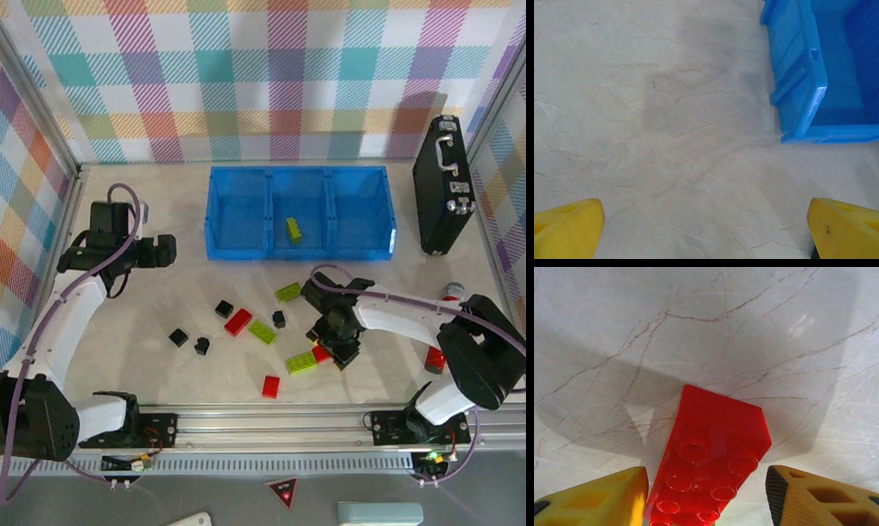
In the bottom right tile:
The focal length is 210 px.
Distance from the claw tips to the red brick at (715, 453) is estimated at 3 centimetres.
